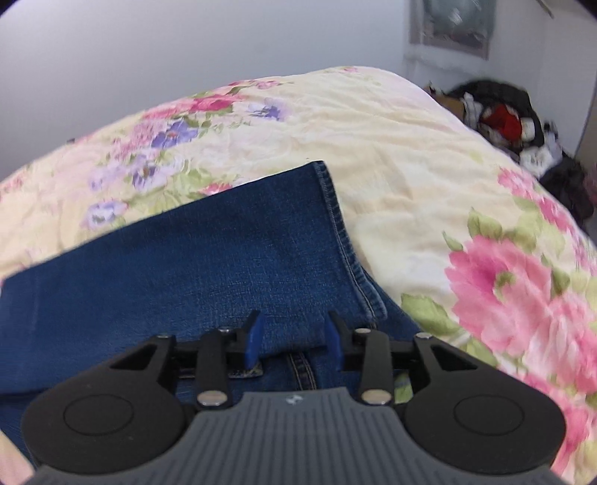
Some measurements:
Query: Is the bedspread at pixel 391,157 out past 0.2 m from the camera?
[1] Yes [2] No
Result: 1
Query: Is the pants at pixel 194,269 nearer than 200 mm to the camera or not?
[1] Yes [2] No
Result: 2
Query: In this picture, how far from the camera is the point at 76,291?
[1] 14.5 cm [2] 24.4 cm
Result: 2
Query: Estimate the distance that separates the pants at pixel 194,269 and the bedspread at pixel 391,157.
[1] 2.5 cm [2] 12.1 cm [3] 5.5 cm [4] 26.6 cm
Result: 4
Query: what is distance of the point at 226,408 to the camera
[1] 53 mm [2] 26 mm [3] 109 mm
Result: 1
